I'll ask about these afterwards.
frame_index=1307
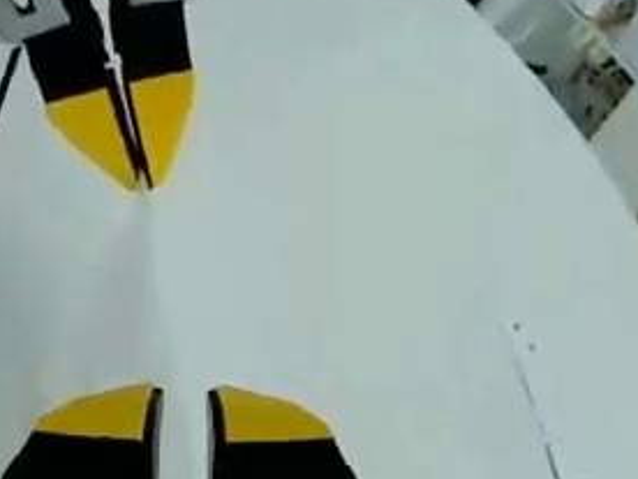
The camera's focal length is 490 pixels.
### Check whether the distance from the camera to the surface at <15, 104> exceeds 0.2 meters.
yes

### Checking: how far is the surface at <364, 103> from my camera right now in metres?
0.704 meters

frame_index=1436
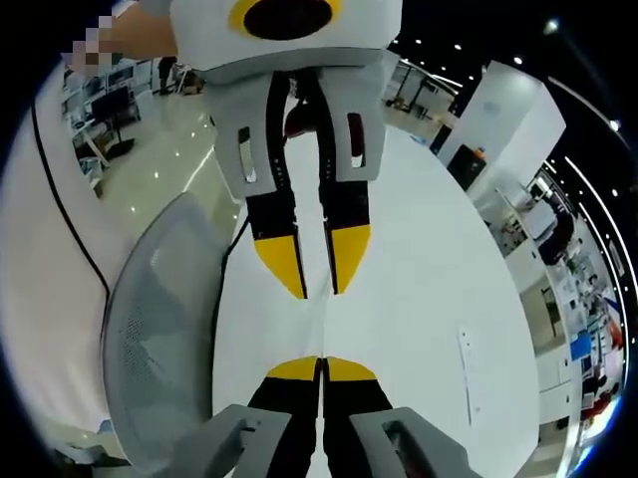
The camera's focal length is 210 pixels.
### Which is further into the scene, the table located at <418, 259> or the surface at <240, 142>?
the table located at <418, 259>

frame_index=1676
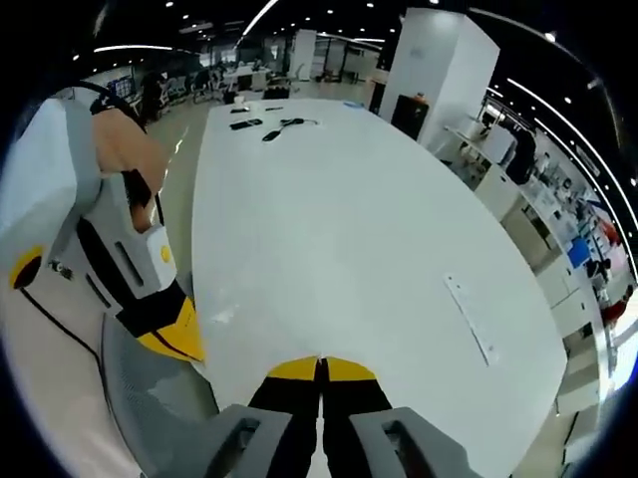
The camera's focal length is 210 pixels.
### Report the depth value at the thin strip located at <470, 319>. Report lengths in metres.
0.424 meters

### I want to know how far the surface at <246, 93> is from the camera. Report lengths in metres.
3.560 meters

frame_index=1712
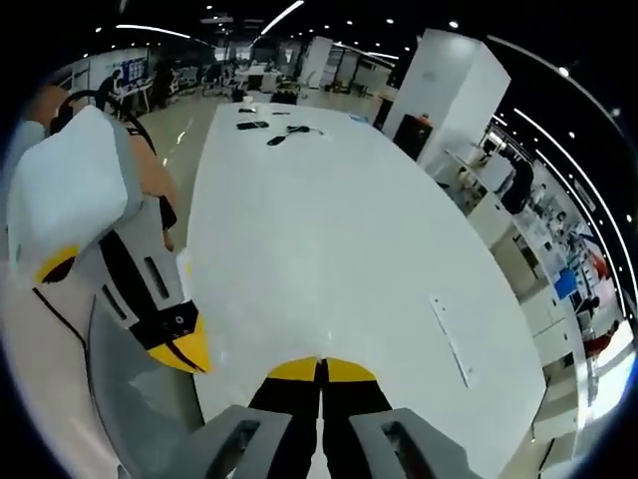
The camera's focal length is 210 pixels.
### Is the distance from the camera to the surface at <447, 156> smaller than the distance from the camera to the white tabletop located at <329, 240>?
no

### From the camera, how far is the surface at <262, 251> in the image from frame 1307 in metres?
0.478 meters

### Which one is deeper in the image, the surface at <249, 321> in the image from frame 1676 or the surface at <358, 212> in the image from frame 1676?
the surface at <358, 212> in the image from frame 1676

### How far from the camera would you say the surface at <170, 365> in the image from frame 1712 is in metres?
0.116 meters

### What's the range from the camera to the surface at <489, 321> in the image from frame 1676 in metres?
0.424 meters

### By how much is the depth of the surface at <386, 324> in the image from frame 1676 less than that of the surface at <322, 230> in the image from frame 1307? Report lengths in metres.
0.128 meters

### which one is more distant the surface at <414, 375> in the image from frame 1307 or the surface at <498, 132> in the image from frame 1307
the surface at <498, 132> in the image from frame 1307

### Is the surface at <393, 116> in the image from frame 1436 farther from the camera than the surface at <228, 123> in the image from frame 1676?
yes

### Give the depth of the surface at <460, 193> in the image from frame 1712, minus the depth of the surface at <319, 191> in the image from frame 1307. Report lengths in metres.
1.886 meters

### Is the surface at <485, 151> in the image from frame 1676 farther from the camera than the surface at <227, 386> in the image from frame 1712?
yes

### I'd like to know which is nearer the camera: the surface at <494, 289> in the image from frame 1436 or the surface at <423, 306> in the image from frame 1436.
the surface at <423, 306> in the image from frame 1436

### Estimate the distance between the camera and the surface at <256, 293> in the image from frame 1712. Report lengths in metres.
0.405 meters

